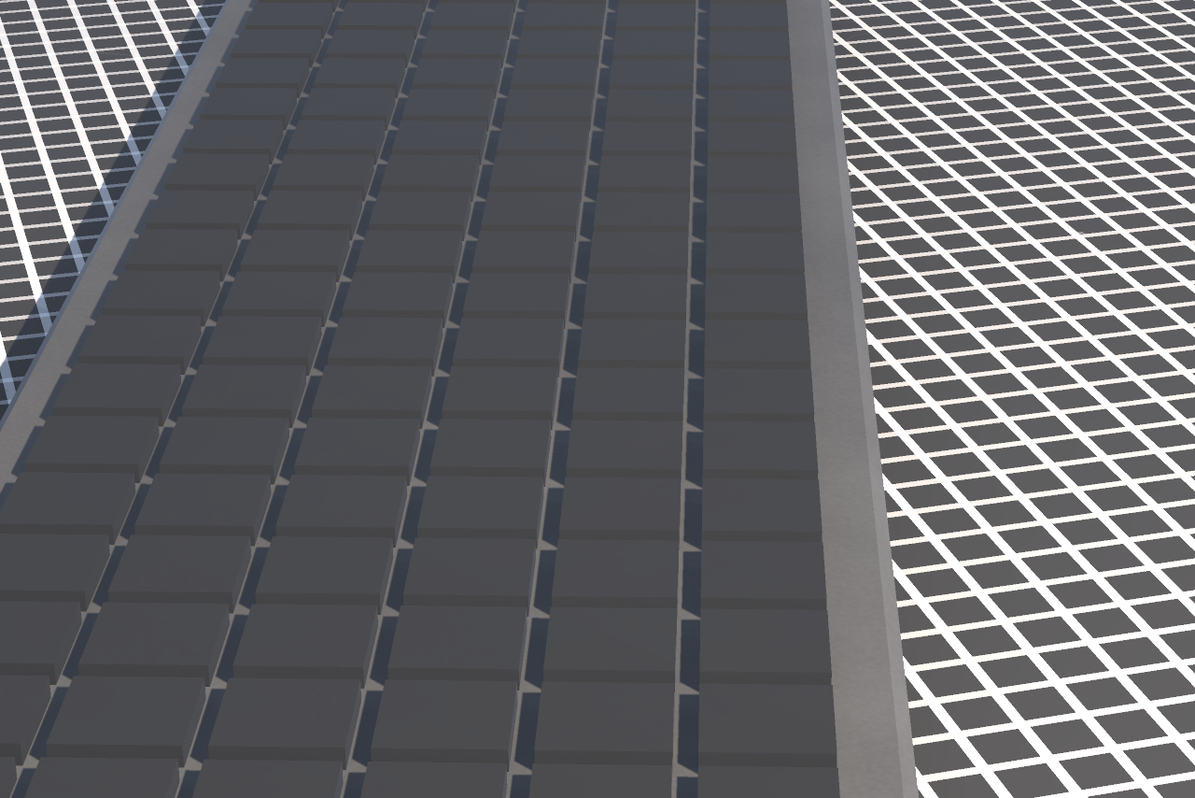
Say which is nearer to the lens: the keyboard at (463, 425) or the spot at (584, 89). The keyboard at (463, 425).
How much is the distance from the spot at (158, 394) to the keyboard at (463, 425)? 5 cm.
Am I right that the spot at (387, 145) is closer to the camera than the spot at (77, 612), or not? Nope.
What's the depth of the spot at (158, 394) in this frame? 44 cm.
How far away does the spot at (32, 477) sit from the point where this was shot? 41 cm.
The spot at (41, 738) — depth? 35 cm.
